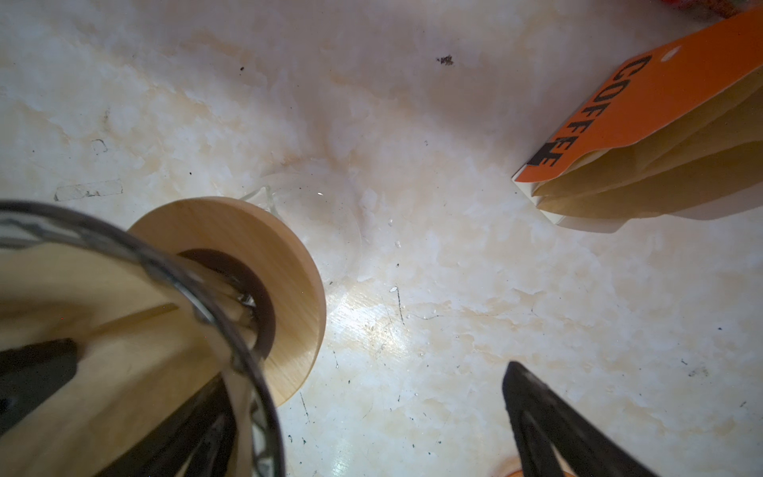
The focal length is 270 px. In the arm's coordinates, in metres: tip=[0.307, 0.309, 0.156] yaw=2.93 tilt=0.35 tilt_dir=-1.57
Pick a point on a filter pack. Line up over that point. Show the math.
Filter pack: pixel (660, 123)
Where the gripper would land: (381, 265)
Offset right in the image ≈ 0.137 m
Offset up in the image ≈ 0.090 m
Image right, in the arm's axes = (cos(yaw), sin(yaw)) = (cos(2.93), sin(2.93)) = (-0.978, 0.210)
Image up, in the arm's axes = (-sin(yaw), cos(yaw)) = (-0.210, -0.978)
Move = offset right · image right + offset up · image up = 0.137 · (-0.978, 0.210) + 0.090 · (-0.210, -0.978) = (-0.153, -0.059) m
New position = tip + move = (0.307, 0.309) + (-0.153, -0.059) = (0.154, 0.250) m
Length of the move = √((-0.153)² + (-0.059)²) = 0.164 m
Lined up before moving (within 0.02 m)? 0.164 ≥ 0.02, so no
